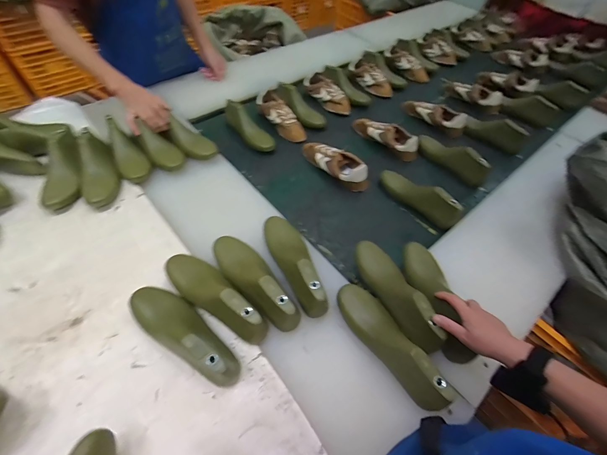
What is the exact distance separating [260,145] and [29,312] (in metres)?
0.670

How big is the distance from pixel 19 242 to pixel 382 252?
81.3 cm

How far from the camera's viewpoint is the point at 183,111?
1054 mm

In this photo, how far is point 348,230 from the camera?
754mm

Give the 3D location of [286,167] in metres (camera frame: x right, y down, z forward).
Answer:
(-0.054, -0.190, 0.908)

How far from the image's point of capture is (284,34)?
1.538 m

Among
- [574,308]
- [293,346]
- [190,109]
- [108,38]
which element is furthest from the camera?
[190,109]

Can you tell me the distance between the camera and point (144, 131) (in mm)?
790

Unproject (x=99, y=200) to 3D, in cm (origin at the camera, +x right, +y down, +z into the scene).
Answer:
(-49.5, -6.7, 69.2)

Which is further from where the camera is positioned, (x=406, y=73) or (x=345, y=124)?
(x=406, y=73)

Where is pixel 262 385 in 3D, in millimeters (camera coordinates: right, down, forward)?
(-70, 272, 490)

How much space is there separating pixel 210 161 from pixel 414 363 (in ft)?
2.224

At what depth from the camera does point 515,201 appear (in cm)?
81.8

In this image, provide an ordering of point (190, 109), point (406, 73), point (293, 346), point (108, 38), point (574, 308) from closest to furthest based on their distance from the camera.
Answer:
1. point (293, 346)
2. point (574, 308)
3. point (108, 38)
4. point (190, 109)
5. point (406, 73)

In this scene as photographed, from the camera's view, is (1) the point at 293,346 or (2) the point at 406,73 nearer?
(1) the point at 293,346

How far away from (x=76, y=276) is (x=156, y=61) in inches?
31.49

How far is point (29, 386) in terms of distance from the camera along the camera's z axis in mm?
477

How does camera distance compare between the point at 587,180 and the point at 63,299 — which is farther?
the point at 587,180

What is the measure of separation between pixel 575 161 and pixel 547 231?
18.3 centimetres

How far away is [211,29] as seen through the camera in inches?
59.37

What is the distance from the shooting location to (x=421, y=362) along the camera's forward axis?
446 mm

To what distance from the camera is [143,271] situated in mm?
611

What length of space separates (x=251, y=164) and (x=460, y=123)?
2.478 feet
